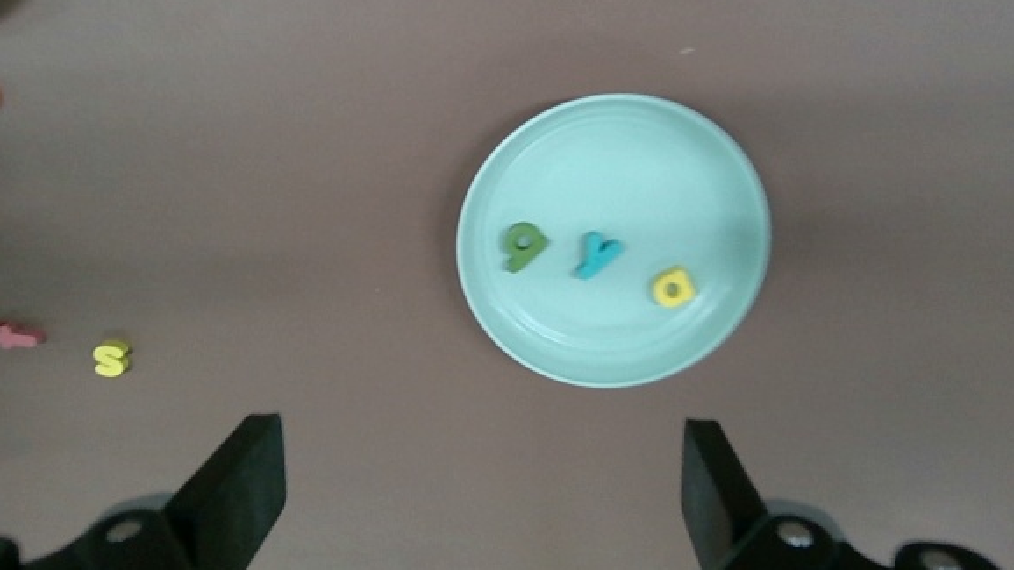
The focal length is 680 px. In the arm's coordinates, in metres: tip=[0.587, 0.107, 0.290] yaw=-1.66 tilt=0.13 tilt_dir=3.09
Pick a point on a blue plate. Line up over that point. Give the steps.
Blue plate: pixel (628, 167)
Going straight down, the gripper lands at: (510, 176)
Gap right in the image ≈ 0.076 m
Gap up in the image ≈ 0.004 m
Image right, in the arm's axes = (cos(yaw), sin(yaw)) = (cos(-1.66), sin(-1.66)) = (-0.089, -0.996)
Image up, in the arm's axes = (-sin(yaw), cos(yaw)) = (0.996, -0.089)
Move = gap right × image right + gap up × image up = 0.076 × (-0.089, -0.996) + 0.004 × (0.996, -0.089) = (-0.003, -0.076) m
Goal = tip + move = (0.587, 0.107) + (-0.003, -0.076) = (0.584, 0.031) m
Distance to move = √((-0.003)² + (-0.076)²) = 0.076 m
Lined up before moving (within 0.02 m)? 0.076 ≥ 0.02, so no
